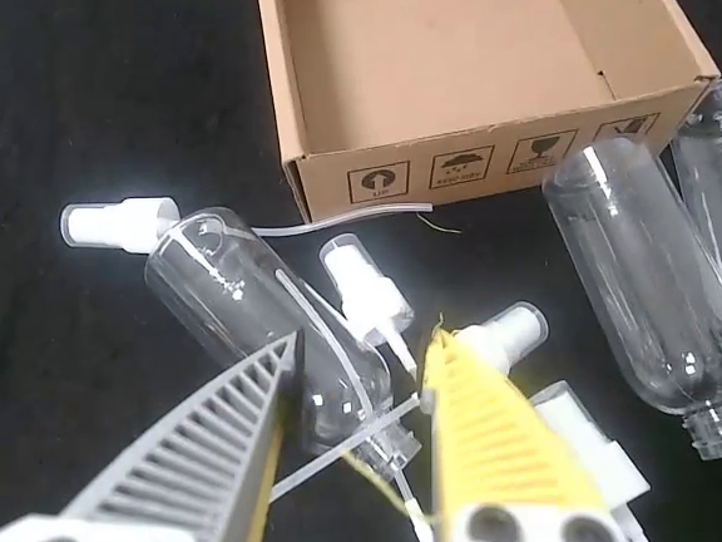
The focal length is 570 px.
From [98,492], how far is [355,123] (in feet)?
0.764

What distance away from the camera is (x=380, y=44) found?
0.308m

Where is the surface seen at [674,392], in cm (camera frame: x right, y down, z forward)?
(10.3, 4.0, 18.9)

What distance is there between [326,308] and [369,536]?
0.082 metres

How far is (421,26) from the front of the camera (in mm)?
311

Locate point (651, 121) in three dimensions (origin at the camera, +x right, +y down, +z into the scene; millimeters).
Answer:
(111, -57, 217)

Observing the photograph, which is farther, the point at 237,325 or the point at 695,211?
the point at 695,211

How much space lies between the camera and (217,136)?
0.292 metres

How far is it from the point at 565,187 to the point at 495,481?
0.531 feet

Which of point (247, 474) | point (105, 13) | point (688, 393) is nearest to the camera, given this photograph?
point (247, 474)

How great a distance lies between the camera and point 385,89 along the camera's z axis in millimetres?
293

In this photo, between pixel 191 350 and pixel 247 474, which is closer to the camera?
pixel 247 474

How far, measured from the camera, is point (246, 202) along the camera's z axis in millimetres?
272

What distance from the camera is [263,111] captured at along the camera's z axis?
0.973ft

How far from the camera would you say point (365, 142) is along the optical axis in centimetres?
27.9

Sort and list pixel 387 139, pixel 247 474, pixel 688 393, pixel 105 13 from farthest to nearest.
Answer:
pixel 105 13, pixel 387 139, pixel 688 393, pixel 247 474

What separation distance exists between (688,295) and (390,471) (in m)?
0.117

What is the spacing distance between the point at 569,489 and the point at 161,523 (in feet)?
0.193

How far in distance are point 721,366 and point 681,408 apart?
1.8cm

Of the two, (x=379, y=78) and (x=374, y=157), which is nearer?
(x=374, y=157)

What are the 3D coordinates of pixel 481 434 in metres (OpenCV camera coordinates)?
(0.021, 0.028, 0.099)

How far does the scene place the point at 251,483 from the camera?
0.304ft

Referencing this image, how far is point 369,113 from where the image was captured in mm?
287
